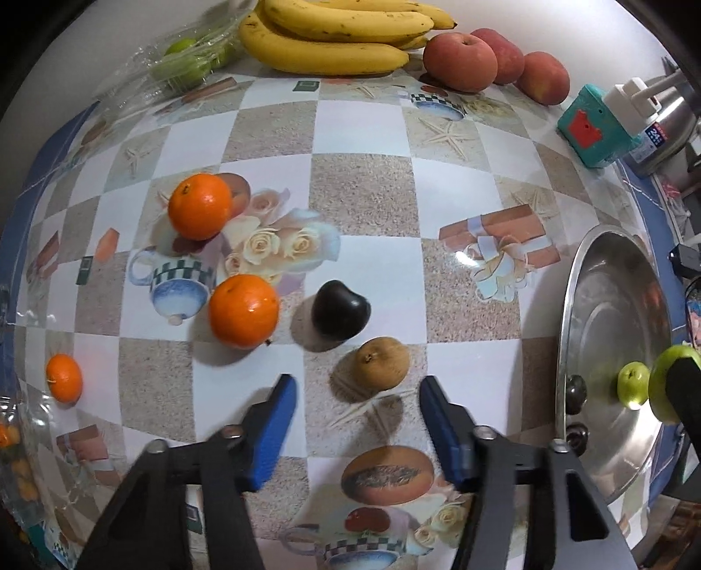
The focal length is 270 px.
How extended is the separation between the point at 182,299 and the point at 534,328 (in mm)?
223

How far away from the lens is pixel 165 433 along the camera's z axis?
121 millimetres

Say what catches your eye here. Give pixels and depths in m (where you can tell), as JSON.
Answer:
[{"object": "small brown fruit", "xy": [379, 366], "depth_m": 0.116}, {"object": "smaller orange", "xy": [65, 377]}, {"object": "dark plum-like fruit", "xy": [342, 314], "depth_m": 0.122}]

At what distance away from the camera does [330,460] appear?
127 millimetres

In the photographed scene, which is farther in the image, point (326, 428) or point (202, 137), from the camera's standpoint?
point (202, 137)

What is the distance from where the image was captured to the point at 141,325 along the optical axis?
0.131 meters

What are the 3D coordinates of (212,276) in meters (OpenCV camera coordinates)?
(-0.083, -0.019, 0.140)

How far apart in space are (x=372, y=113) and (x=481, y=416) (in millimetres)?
223

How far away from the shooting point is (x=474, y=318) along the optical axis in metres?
0.146

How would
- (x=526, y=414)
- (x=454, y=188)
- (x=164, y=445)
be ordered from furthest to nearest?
(x=454, y=188), (x=526, y=414), (x=164, y=445)

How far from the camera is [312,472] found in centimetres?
12.5

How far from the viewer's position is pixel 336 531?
11.7 cm

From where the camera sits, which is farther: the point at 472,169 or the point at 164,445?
the point at 472,169

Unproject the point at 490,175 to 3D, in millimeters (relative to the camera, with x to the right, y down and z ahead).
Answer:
(101, -100, 165)

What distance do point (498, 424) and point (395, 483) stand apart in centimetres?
7.1

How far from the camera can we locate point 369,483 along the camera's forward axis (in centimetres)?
12.6

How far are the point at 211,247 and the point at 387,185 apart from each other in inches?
4.53

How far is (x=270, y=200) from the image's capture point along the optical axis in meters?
0.150
